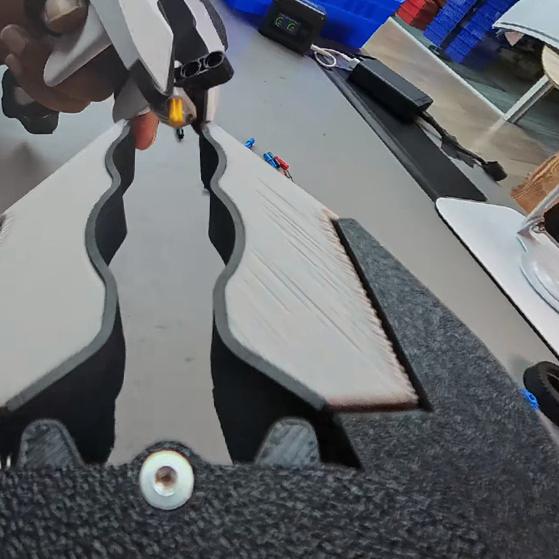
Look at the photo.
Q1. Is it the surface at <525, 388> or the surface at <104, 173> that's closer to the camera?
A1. The surface at <104, 173>

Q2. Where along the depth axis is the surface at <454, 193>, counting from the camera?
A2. 569 millimeters

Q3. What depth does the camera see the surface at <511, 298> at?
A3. 474 millimeters

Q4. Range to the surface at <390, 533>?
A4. 58 millimeters

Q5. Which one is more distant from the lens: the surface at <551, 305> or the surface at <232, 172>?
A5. The surface at <551, 305>

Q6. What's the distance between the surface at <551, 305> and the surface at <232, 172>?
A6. 451 millimeters

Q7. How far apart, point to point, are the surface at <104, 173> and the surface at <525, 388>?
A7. 368 millimeters

